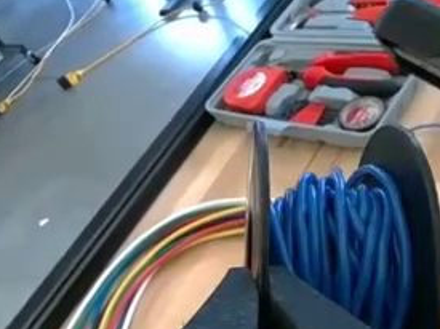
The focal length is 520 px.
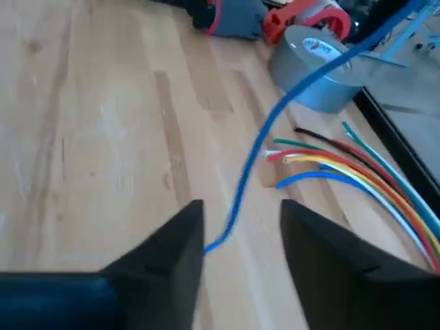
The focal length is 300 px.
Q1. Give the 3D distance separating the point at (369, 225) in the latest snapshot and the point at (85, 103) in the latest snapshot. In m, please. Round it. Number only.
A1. 0.3

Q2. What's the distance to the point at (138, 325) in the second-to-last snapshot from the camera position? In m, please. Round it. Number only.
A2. 0.4

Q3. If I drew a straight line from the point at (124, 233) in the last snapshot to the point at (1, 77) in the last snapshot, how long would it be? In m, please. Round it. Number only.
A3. 0.2

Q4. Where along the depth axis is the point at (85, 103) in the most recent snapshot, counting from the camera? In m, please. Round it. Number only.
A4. 0.3

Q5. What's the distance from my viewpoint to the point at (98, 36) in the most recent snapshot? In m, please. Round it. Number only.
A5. 0.3

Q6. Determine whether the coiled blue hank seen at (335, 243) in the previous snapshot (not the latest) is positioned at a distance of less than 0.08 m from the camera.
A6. no

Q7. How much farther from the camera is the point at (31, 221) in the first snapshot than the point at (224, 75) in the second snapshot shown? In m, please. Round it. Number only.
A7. 1.8

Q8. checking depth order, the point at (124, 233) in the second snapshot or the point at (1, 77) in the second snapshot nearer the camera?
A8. point at (124, 233) in the second snapshot

